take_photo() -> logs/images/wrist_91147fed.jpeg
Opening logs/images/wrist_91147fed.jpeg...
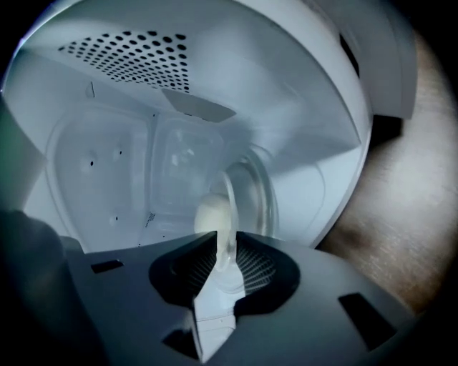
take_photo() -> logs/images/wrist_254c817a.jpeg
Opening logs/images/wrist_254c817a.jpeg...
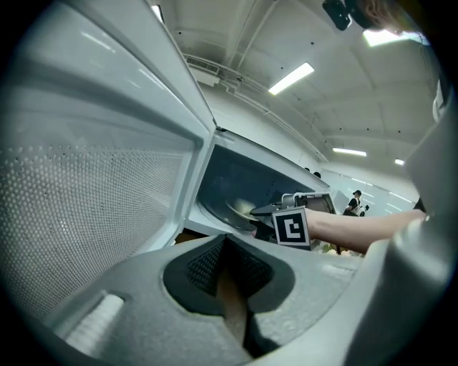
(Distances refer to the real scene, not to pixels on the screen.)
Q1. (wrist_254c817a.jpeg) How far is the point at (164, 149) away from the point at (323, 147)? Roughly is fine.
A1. Roughly 210 inches.

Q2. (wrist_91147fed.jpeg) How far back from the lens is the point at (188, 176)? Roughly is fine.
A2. 11 inches, roughly.

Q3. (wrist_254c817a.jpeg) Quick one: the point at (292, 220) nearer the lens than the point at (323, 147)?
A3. Yes

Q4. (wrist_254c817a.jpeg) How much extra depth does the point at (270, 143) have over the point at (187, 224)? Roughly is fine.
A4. The point at (270, 143) is 125 inches farther back.

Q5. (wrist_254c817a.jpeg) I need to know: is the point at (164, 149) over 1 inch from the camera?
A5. Yes

